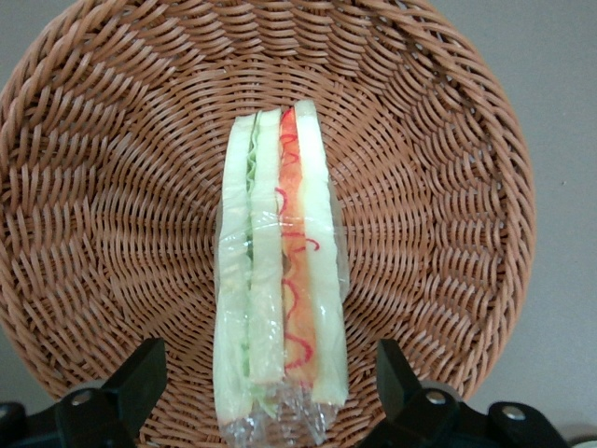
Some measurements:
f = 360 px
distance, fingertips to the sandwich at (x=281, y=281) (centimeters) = 4.2
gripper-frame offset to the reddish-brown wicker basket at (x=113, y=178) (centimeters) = 10.4 to the left / 7.2 up / 7.4 forward
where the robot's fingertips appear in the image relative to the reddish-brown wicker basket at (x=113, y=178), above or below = below
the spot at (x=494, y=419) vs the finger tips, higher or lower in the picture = lower
